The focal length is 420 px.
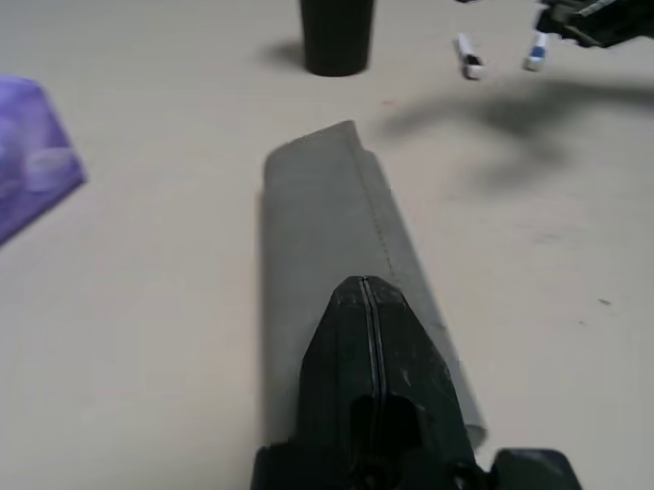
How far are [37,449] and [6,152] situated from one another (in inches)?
5.76

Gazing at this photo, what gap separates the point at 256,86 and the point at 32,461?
1.020ft

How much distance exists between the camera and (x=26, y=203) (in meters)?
0.22

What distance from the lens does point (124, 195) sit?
245 millimetres

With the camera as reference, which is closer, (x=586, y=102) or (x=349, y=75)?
(x=586, y=102)

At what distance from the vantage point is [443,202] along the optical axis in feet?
0.76

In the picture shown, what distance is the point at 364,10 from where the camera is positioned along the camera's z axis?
34.5 cm

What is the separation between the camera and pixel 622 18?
169 millimetres

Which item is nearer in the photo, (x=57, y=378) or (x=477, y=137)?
(x=57, y=378)

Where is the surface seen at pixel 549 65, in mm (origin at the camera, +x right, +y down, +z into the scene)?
(204, -165, 384)

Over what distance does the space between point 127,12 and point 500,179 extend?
0.56m

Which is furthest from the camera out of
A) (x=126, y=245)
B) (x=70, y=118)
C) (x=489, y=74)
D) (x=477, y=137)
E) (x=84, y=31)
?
(x=84, y=31)

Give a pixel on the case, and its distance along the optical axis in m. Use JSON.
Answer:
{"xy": [333, 220], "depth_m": 0.162}

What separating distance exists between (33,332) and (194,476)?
9.8cm

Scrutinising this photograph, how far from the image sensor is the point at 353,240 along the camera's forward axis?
0.15 meters

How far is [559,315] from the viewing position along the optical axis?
0.17 meters

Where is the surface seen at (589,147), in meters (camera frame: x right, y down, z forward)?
(0.171, -0.064, 0.274)

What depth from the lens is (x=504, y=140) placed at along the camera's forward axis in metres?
0.28
